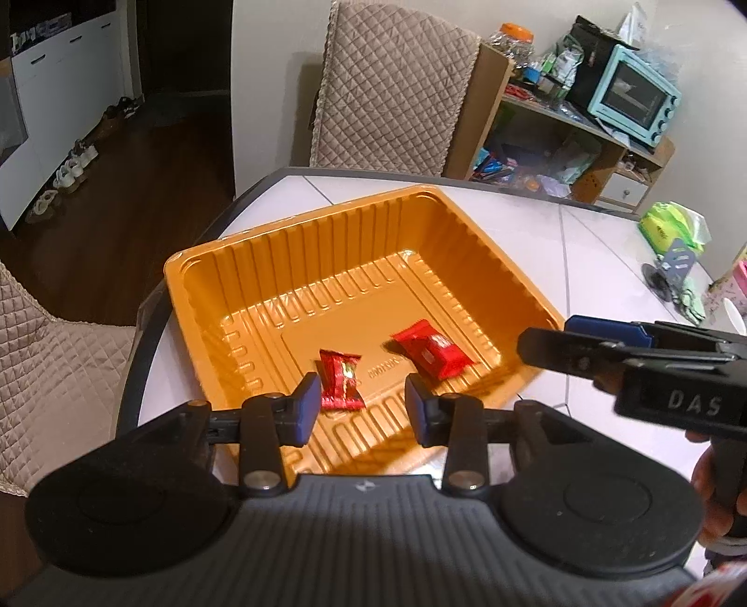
Can you see a mint toaster oven? Answer in JSON.
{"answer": true}
What's the z-distance of the smaller candy from the camera? Answer in millimeters. Answer in JSON.
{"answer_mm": 256}
Is the larger candy's width under 60 mm? Answer in JSON.
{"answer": true}
At which pixel can you see an orange ribbed tray, and how far away, in millimeters? Answer in JSON.
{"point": [262, 262], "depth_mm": 283}
